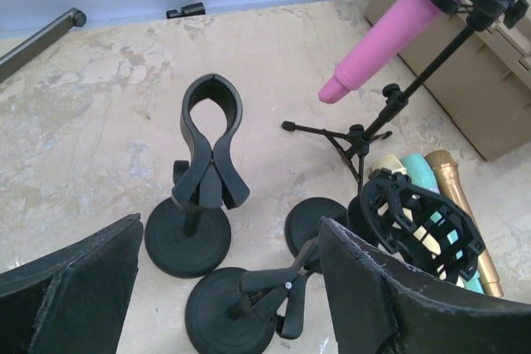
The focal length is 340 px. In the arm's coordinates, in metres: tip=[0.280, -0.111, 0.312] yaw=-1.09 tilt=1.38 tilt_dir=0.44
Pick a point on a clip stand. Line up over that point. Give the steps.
Clip stand: pixel (188, 235)
Where the gripper would land: (191, 316)
Error right in the image ≈ -0.012 m
Error up in the image ≈ 0.093 m
Image right, in the arm's axes = (cos(yaw), sin(yaw)) = (cos(-1.09), sin(-1.09)) = (0.462, -0.887)
Image up, in the arm's axes = (-sin(yaw), cos(yaw)) = (0.887, 0.462)
Move = error right × image right + error up × image up = -0.012 × (0.462, -0.887) + 0.093 × (0.887, 0.462) = (0.077, 0.054) m
Goal = tip + move = (0.280, -0.111) + (0.077, 0.054) = (0.357, -0.057) m
Distance to move = √(0.077² + 0.054²) = 0.094 m
Lined up before moving (within 0.02 m)? 0.094 ≥ 0.02, so no
